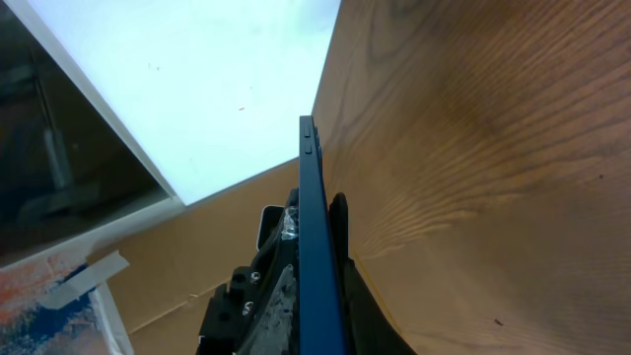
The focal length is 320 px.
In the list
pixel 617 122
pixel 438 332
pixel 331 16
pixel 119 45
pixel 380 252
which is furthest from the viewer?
pixel 380 252

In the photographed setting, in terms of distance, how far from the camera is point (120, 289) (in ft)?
2.626

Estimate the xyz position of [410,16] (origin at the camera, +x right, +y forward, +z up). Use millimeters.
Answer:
(112, 362, 182)

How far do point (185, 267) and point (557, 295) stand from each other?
30.38 inches

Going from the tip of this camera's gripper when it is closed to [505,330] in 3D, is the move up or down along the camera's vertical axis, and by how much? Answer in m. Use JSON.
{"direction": "down", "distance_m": 0.180}

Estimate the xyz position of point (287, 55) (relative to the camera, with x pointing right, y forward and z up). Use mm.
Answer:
(-40, 514, 193)

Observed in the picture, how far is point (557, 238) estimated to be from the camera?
31.2 cm

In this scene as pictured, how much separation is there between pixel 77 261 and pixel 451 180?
92.6 cm

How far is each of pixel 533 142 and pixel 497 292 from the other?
0.755 feet

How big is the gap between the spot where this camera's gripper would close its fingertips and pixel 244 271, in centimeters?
10.8

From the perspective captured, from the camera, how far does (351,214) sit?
776mm

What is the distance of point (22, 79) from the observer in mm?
566

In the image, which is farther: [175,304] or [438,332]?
[175,304]

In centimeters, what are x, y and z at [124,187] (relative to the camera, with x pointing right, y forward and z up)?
(-47.8, 80.9, -3.1)

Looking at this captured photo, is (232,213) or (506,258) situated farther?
(232,213)

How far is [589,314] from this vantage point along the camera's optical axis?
0.316 m

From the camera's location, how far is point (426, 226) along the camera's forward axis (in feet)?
1.670

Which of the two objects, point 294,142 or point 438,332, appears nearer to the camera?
point 438,332

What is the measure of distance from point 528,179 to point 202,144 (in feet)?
1.789

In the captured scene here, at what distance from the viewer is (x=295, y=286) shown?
0.259 feet

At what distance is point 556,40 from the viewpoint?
245mm

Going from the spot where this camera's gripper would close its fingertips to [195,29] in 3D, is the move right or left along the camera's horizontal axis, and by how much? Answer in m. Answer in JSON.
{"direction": "left", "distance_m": 0.143}

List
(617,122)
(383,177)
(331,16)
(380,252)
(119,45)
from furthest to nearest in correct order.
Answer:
(380,252)
(383,177)
(331,16)
(119,45)
(617,122)

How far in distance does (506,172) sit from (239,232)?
0.685 m

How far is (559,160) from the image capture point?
0.920 ft

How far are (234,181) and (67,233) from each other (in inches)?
17.29

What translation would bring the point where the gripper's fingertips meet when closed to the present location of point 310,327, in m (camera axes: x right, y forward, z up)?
(0.000, -0.028, 0.003)
